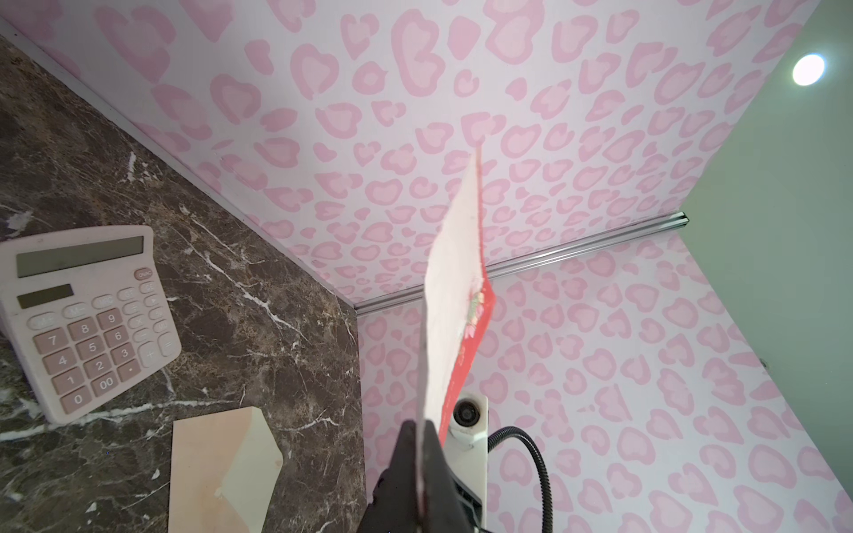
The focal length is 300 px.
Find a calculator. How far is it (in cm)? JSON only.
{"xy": [87, 324], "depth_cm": 26.5}
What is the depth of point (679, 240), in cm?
80.5
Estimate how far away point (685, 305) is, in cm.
74.4
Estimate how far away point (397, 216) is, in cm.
64.7
